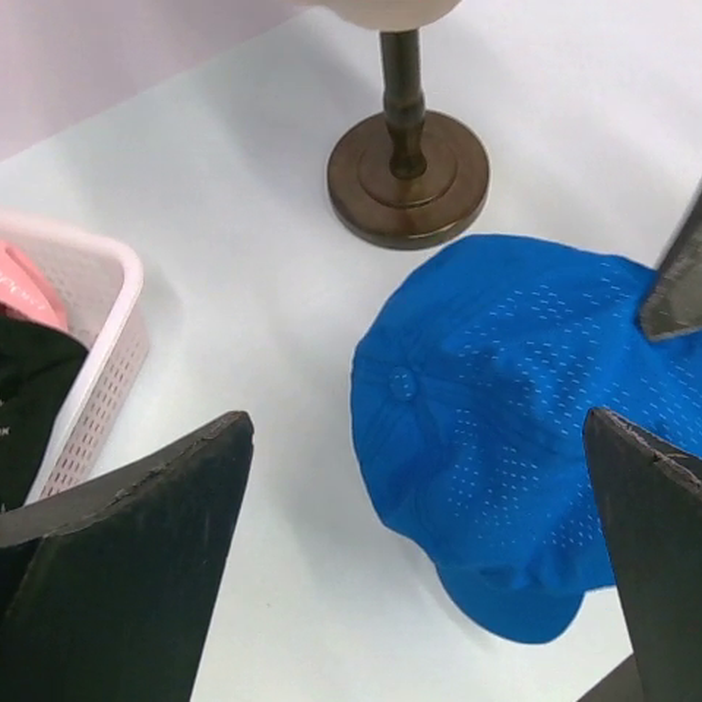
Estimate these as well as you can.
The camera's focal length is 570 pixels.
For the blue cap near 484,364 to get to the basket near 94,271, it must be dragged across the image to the left.
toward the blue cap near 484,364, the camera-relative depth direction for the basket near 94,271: closer
